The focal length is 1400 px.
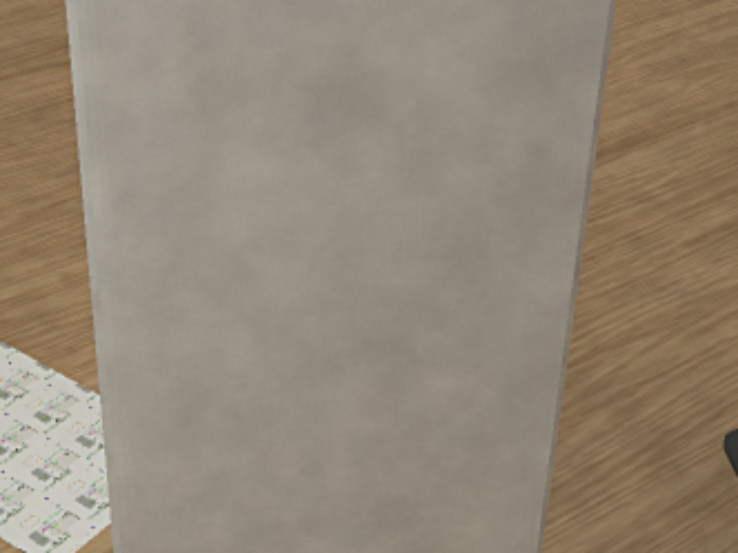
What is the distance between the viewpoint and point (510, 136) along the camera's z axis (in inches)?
29.34

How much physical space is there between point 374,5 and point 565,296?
0.221 m

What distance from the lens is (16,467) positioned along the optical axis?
1.413m

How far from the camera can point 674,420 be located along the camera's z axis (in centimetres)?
151.6

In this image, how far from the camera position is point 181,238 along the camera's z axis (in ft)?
2.438

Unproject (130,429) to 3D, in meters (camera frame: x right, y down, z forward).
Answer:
(-0.138, 0.089, 0.811)

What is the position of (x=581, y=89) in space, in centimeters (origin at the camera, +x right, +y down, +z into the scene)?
(11.1, -9.8, 73.7)

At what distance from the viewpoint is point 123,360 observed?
78.2 cm

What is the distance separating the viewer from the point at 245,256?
757 millimetres

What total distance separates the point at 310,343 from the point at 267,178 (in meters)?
0.113

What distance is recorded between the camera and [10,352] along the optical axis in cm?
156.7

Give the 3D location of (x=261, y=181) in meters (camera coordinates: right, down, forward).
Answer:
(-0.056, -0.050, 0.732)

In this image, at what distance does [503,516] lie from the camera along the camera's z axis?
0.906 m

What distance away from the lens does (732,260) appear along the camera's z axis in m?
1.772
